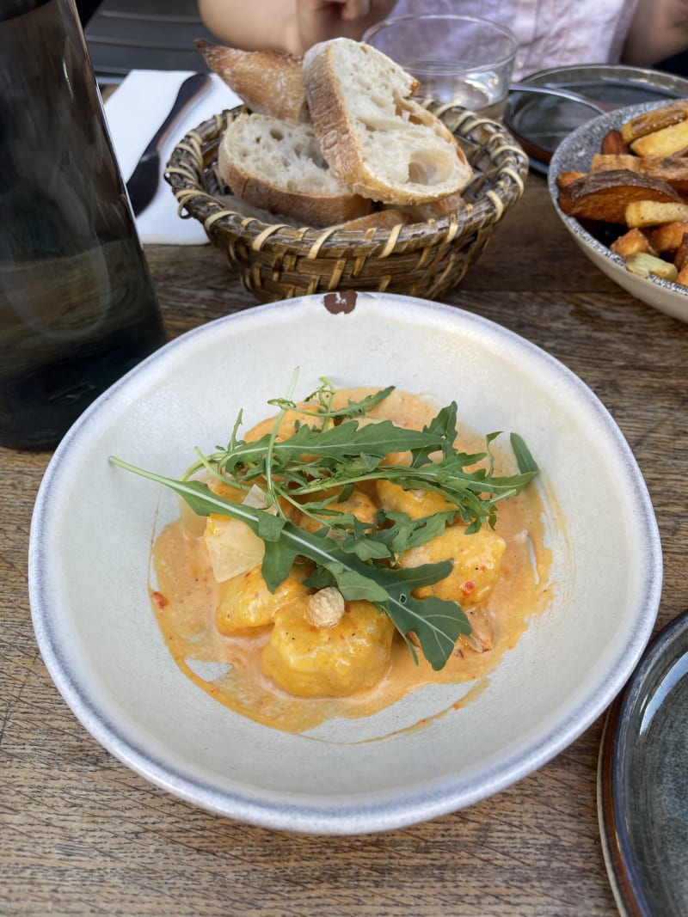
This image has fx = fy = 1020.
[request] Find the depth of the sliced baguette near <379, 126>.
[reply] around 544 millimetres
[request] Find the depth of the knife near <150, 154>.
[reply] around 612 millimetres
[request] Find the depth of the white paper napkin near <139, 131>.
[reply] around 649 millimetres
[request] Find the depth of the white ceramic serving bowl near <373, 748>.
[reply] around 371 millimetres
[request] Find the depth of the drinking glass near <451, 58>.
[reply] around 700 millimetres
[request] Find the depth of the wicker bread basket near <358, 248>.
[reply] around 474 millimetres
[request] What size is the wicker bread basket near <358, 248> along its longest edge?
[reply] around 165 millimetres
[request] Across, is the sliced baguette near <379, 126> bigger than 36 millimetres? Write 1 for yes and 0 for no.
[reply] 1
